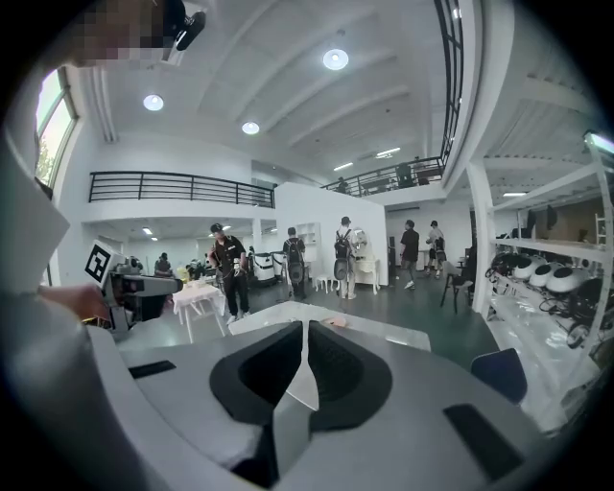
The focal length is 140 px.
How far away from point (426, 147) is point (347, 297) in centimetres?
757.5

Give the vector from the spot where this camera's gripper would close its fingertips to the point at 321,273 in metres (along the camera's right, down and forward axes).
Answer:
(0.455, 0.750, 4.285)

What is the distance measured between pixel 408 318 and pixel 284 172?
7431 mm

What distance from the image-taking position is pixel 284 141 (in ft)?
19.353

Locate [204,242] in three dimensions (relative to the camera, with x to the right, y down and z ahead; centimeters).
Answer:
(-590.7, -32.5, 734.1)

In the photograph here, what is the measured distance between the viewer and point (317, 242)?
4.303m

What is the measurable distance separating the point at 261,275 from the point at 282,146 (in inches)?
234.58

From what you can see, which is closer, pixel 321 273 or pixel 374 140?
pixel 321 273

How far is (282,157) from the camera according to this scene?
20.082ft

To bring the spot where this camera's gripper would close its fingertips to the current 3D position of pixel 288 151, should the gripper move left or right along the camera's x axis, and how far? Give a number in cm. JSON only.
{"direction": "left", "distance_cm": 92.1}

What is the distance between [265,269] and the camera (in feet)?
15.033

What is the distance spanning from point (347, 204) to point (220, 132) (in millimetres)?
5322

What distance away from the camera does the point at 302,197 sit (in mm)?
4633

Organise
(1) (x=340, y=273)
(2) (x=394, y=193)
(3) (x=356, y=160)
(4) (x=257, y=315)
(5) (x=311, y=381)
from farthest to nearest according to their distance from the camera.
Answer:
(3) (x=356, y=160) → (2) (x=394, y=193) → (1) (x=340, y=273) → (4) (x=257, y=315) → (5) (x=311, y=381)

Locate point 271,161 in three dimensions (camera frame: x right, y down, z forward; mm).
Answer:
(-1595, -3798, 5725)

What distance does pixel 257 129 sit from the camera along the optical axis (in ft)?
12.402

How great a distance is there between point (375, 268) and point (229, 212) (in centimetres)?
451.4

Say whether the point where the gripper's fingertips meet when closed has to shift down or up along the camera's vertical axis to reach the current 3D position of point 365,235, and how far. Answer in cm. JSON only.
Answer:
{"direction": "up", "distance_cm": 37.1}

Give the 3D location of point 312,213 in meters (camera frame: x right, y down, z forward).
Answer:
(0.157, -1.082, 4.472)

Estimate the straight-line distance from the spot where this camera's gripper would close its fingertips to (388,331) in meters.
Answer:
0.937

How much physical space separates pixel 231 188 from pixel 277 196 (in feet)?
5.667

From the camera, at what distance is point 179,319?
2134 millimetres

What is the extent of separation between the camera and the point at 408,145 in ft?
18.529

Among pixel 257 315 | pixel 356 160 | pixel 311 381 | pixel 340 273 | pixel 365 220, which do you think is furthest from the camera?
pixel 356 160

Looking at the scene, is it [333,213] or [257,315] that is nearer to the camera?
[257,315]

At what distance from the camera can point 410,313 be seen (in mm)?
2069

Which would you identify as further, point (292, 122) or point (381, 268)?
point (292, 122)
